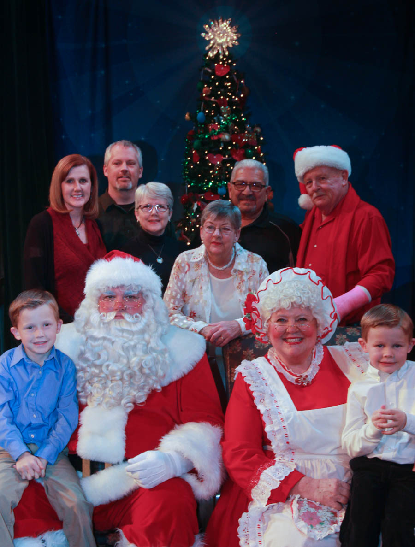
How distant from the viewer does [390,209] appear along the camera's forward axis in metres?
5.68

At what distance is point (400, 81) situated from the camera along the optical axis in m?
5.52

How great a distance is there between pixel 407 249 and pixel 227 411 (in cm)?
397

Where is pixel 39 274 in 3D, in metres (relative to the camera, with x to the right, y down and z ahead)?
(-1.04, 0.01, 3.27)

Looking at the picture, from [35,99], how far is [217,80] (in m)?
1.83

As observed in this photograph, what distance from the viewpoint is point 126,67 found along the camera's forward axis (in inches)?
231

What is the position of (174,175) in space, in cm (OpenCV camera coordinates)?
(-37, -112, 602)

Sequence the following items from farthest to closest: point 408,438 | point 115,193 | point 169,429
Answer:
point 115,193 → point 169,429 → point 408,438

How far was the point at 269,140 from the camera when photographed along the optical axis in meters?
6.00

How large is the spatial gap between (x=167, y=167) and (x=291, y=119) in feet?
4.93

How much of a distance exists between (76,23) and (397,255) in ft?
13.9

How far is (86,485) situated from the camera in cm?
230

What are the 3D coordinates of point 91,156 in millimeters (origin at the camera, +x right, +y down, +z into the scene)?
(-1296, -1298, 5848)

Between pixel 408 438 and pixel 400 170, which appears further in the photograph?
pixel 400 170

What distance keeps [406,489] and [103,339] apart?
1.46 metres

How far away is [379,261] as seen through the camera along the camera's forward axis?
314cm

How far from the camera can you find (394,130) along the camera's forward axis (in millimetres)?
5613

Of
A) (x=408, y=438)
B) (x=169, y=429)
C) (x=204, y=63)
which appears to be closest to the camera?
(x=408, y=438)

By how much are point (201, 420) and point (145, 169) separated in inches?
160

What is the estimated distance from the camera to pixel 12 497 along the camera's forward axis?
2.11 metres

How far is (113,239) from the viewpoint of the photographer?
12.9ft

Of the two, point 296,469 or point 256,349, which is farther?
point 256,349
